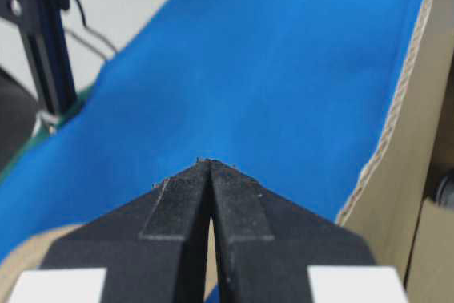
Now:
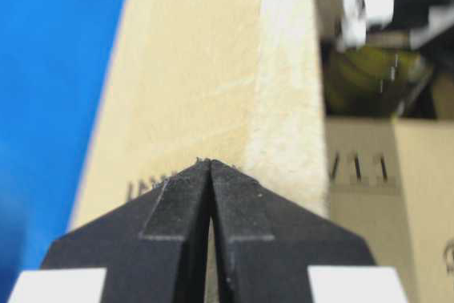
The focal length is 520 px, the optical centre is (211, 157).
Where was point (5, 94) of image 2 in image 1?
[244, 145]
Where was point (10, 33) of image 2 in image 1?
[256, 90]
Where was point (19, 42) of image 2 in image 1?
[263, 102]
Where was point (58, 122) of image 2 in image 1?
[288, 186]
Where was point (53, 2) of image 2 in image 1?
[298, 73]
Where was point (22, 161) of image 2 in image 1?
hidden
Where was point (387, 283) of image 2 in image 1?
on the gripper
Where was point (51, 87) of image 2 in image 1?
[286, 152]
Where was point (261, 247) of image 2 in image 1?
on the gripper
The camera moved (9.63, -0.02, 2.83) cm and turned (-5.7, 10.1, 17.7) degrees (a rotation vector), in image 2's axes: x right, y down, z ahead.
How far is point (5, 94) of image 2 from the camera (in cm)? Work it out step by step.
In image 1: (244, 145)
Lens distortion: small
Without the rotation = (244, 145) rotated by (5.7, -10.1, -17.7) degrees = (140, 98)
Disparity in x = 140 - 5 = 135 px
Pixels from centre = 140 - 211 = -71 px
Depth = (focal length * move right - pixels from centre * move ahead) / disparity = (520 * 9.63 - (-71) * 2.83) / 135 = (5007.6 - (-200.93)) / 135 = 5208.53 / 135 = 38.6 cm
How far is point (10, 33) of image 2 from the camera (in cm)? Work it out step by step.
In image 1: (256, 90)
Lens distortion: small
Without the rotation = (256, 90) rotated by (5.7, -10.1, -17.7) degrees = (134, 40)
Disparity in x = 134 - 10 = 124 px
Pixels from centre = 134 - 211 = -77 px
Depth = (focal length * move right - pixels from centre * move ahead) / disparity = (520 * 9.63 - (-77) * 2.83) / 124 = (5007.6 - (-217.91)) / 124 = 5225.51 / 124 = 42.1 cm
